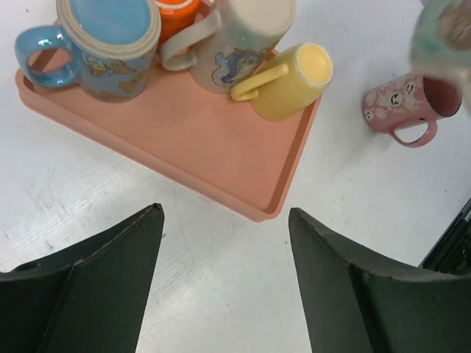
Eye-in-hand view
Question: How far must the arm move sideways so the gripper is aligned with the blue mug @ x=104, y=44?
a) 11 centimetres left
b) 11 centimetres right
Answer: a

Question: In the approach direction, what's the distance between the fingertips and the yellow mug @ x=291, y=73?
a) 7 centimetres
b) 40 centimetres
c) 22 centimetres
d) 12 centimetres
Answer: c

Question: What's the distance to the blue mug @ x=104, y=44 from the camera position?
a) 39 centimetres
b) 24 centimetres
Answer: b

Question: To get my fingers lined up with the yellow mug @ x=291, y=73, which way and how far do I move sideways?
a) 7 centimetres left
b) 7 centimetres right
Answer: b

